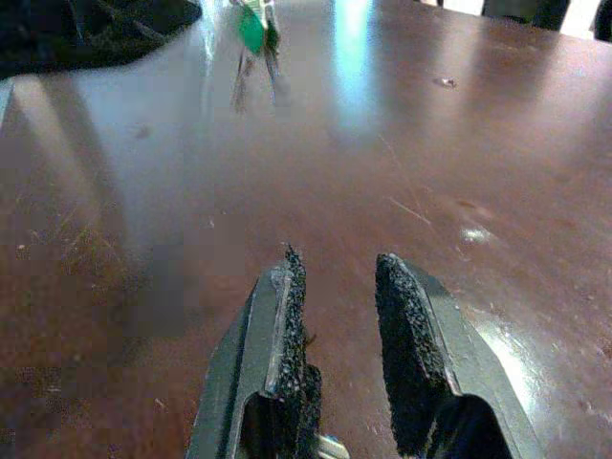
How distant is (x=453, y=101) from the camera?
0.366 meters

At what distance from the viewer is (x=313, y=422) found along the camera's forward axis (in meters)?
0.128

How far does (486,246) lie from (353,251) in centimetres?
6.9

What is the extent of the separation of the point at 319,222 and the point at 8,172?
0.236 metres

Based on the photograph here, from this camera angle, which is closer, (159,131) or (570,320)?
(570,320)

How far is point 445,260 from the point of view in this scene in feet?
0.634

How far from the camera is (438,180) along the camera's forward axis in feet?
0.839

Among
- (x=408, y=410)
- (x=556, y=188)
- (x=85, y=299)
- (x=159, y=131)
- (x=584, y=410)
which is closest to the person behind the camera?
(x=408, y=410)

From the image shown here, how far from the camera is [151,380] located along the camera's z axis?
145mm

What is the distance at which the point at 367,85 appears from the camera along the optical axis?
0.401 m

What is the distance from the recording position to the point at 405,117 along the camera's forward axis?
341 millimetres

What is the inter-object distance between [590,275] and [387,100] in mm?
243

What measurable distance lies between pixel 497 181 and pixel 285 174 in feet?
0.461

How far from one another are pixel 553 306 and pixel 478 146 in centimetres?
16.0

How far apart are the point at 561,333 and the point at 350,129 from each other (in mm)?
218

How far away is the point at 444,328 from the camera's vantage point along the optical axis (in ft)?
0.254

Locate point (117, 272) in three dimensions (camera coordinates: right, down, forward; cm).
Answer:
(-9.4, 2.4, 19.2)

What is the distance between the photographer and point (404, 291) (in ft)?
0.291

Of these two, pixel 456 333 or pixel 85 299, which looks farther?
pixel 85 299

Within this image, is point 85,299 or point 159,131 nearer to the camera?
point 85,299

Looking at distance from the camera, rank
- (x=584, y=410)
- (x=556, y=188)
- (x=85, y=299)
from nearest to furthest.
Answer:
(x=584, y=410) → (x=85, y=299) → (x=556, y=188)

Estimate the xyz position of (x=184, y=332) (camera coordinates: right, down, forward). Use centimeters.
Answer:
(-5.1, 4.5, 16.2)

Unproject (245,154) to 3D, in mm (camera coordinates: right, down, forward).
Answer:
(-46, -53, 292)
